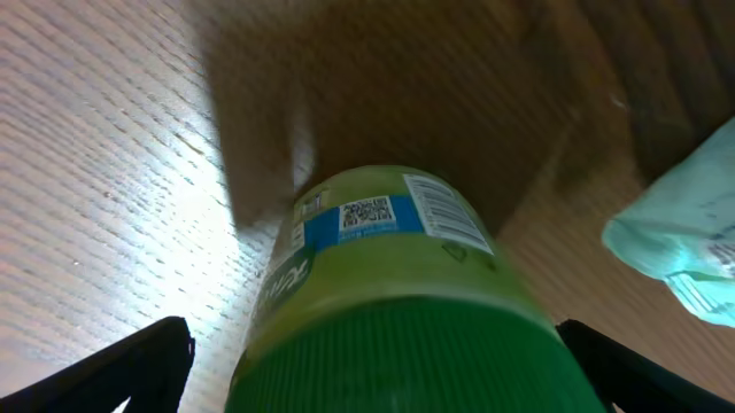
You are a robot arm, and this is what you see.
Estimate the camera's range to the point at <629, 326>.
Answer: 0.153 m
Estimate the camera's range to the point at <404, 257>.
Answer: 0.064 m
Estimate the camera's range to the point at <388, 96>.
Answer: 0.105 m
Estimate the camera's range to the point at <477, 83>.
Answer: 0.105 m
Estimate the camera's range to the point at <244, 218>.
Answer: 0.118 m
